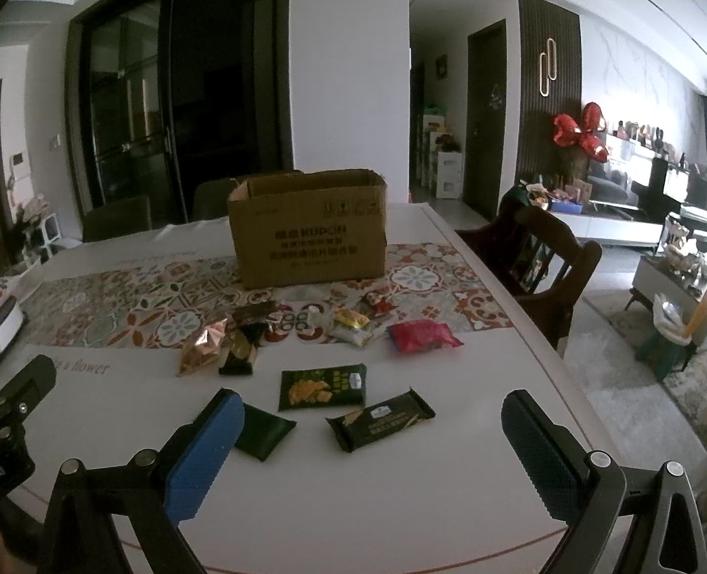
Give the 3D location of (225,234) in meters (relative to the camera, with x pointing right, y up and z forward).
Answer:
(-0.325, 0.134, 0.744)

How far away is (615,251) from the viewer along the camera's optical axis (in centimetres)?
234.7

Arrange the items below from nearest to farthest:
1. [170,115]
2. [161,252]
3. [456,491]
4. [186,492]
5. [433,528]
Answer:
1. [186,492]
2. [433,528]
3. [456,491]
4. [161,252]
5. [170,115]

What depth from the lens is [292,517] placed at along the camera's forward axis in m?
0.191

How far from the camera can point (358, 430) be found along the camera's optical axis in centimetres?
25.3

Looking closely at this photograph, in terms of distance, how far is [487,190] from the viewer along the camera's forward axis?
2.904 metres

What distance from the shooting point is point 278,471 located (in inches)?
8.97

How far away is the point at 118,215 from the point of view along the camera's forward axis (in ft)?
2.856

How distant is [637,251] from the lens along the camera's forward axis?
7.795 feet

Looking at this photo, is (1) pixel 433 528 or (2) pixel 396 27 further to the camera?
(2) pixel 396 27

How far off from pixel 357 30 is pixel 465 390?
1.632 m

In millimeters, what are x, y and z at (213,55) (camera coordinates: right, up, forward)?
(-822, 1329, 1309)

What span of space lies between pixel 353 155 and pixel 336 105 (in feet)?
0.921

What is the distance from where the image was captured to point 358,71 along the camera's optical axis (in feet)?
4.232

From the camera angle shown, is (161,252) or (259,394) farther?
(161,252)

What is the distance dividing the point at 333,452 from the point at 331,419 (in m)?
0.032

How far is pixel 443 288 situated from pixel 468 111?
11.403 feet

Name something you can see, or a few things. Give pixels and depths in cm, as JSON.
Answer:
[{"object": "table", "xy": [369, 497], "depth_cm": 20.6}, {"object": "open cardboard box", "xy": [310, 230], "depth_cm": 44.7}, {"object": "snack packets", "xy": [323, 388], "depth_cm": 29.6}]
